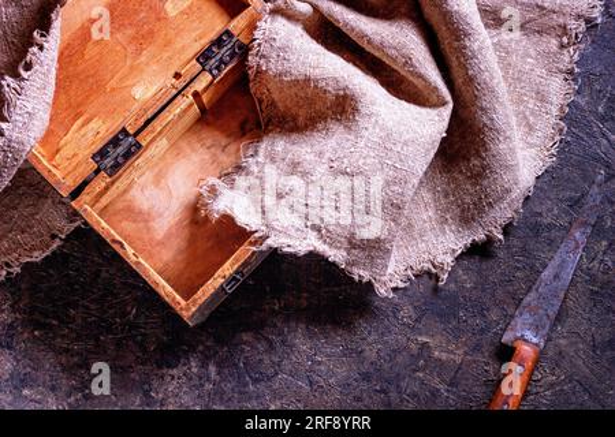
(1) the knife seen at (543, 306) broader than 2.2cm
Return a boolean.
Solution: True
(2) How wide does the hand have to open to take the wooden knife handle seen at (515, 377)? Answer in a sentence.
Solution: I'd say 2.8cm.
